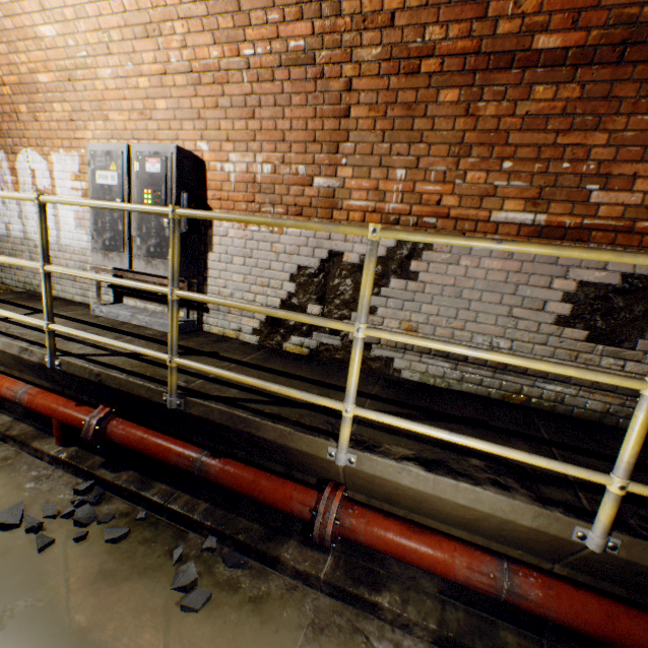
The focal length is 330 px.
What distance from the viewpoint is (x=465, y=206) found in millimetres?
2666

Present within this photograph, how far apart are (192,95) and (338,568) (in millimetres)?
4188

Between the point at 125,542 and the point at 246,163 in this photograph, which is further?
the point at 246,163

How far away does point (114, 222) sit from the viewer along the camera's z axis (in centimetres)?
361

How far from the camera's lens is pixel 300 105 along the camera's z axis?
288 centimetres

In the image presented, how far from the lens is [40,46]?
346 cm

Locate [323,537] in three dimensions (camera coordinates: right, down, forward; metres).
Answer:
(0.00, 1.29, 1.97)

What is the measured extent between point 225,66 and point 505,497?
3891 mm

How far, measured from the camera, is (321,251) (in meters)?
3.16

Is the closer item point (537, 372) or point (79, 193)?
point (537, 372)

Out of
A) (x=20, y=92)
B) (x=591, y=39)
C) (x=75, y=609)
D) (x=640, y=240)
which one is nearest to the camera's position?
(x=75, y=609)

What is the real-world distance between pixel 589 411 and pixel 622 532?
1.42 m

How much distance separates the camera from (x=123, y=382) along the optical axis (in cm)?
245

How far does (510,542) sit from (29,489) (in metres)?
3.45

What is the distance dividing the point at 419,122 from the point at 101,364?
321 cm

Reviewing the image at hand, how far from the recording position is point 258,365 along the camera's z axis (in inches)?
118

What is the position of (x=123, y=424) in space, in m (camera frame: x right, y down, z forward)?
(-1.62, 0.81, 2.63)

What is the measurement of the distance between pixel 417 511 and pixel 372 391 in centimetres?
94

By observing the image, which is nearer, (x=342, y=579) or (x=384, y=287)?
(x=342, y=579)

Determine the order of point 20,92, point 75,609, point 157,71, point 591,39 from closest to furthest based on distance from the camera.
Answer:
point 75,609 < point 591,39 < point 157,71 < point 20,92

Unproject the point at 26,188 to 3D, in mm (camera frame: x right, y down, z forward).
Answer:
(-4046, -1848, 4425)

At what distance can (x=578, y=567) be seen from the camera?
175cm

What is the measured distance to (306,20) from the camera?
2.53m
